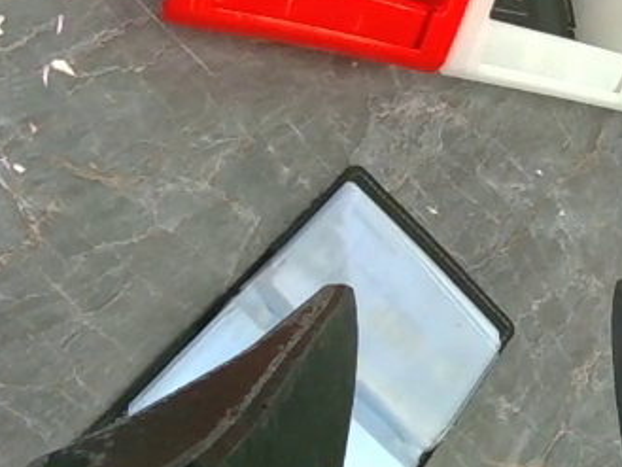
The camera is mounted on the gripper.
Comparing pixel (207, 184) and pixel (621, 195), the more distant object is pixel (621, 195).
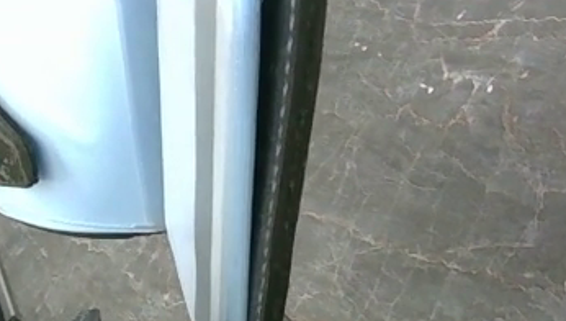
Comparing pixel (156, 259) and pixel (385, 318), the more distant object is pixel (156, 259).
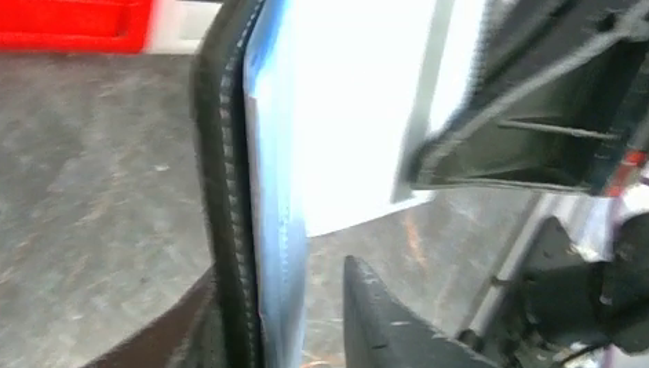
Comparing pixel (68, 195) and pixel (389, 39), the more distant object is pixel (68, 195).
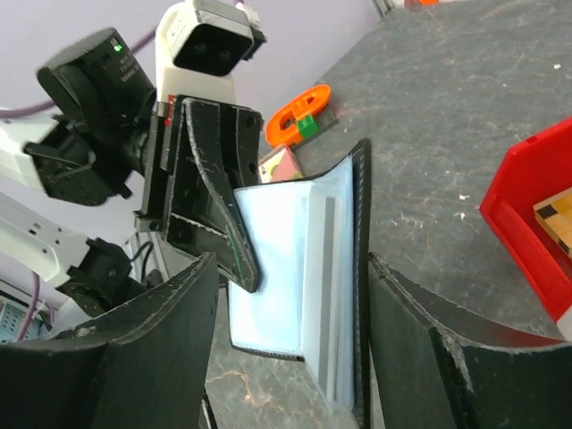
Comparing pixel (404, 219) and pixel (501, 262), the more distant object is pixel (404, 219).
